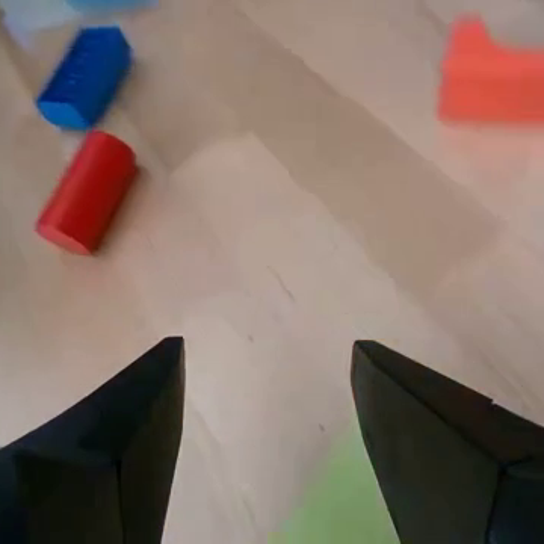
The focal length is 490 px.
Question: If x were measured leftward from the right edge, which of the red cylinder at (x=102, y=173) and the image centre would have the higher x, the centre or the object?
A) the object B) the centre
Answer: A

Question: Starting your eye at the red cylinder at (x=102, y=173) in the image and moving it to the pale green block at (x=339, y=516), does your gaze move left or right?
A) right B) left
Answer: A

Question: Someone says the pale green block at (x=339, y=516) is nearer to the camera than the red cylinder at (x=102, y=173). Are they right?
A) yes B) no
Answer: A

